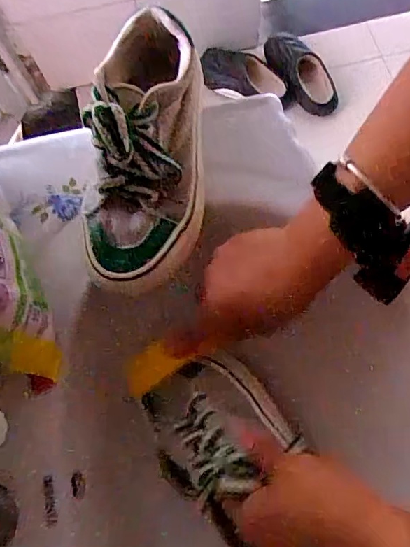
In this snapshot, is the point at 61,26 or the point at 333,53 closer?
the point at 61,26

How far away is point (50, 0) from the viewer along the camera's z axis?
1064 millimetres

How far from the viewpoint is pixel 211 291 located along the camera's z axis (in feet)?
1.287

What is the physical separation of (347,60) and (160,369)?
3.987 feet

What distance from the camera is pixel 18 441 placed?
354 mm

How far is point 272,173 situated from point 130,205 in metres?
0.133

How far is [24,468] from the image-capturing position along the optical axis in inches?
13.82

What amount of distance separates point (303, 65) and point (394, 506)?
1.182 m

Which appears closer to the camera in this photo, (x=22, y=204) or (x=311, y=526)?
(x=311, y=526)

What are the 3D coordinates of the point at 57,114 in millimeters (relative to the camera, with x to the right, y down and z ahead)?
(-428, -462, 1317)

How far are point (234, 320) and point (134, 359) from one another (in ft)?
0.300

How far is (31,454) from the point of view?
0.356 metres

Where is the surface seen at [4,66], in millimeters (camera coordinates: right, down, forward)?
(-502, -519, 1138)

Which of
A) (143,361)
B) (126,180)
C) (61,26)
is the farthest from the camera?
(61,26)

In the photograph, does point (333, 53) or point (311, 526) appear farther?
point (333, 53)

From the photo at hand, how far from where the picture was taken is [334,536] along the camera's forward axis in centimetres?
29.1

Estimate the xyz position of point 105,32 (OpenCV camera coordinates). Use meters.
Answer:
(-0.260, -0.630, 1.169)

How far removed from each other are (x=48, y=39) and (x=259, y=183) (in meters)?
1.000

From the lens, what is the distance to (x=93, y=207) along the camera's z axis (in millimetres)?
360

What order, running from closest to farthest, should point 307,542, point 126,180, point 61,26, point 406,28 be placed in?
point 307,542
point 126,180
point 61,26
point 406,28

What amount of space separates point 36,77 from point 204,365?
1.109 meters

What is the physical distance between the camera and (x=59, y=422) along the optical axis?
0.369 m

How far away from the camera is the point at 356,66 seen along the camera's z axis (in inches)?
50.56
